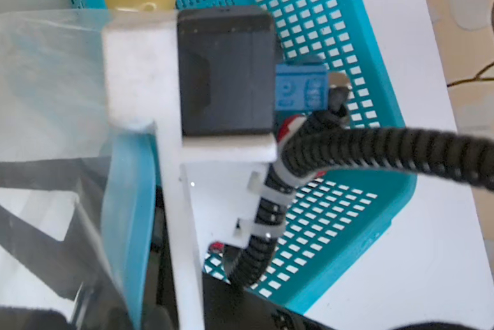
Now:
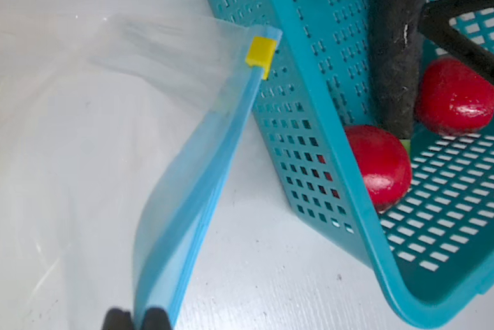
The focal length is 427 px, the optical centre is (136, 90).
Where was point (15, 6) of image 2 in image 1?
out of view
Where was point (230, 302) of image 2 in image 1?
hidden
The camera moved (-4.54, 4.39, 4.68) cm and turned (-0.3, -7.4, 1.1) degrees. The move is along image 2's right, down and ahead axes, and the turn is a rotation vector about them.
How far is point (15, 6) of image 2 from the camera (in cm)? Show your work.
Same point in image 1: out of view, so can't triangulate
Depth by eye ≈ 27.7 cm
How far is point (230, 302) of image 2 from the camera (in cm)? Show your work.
Same point in image 1: hidden, so can't triangulate
Depth by eye ≈ 30.2 cm
